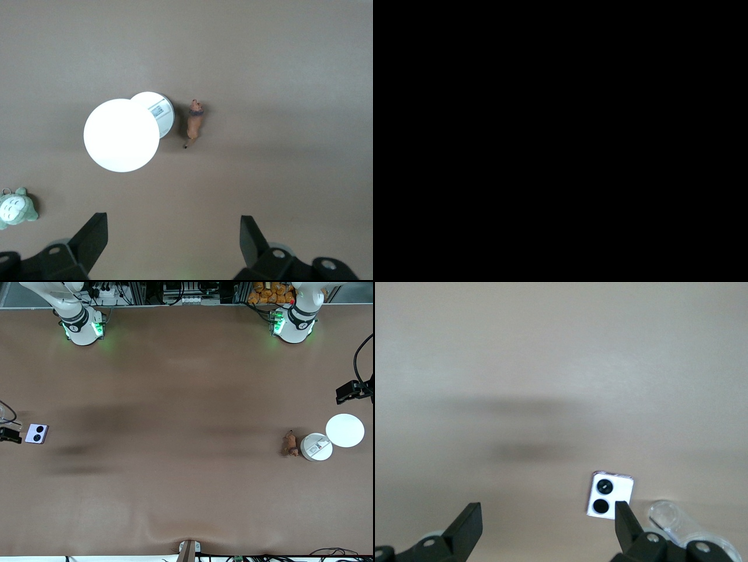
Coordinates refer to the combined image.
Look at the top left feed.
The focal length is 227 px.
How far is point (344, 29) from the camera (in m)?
0.521
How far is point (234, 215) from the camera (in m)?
0.633
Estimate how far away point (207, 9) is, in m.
0.517
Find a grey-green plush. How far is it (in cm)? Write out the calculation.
Pixel: (15, 208)
Endpoints: (11, 193), (20, 223)
Size in the image = √((20 - 11)² + (223 - 193)²) = 31 px
True size ≈ 8.5 cm
Distance from the camera = focal length × true size / size in the image = 227 × 8.5 / 31 = 62.2 cm
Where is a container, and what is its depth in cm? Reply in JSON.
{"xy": [163, 111], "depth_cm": 54.3}
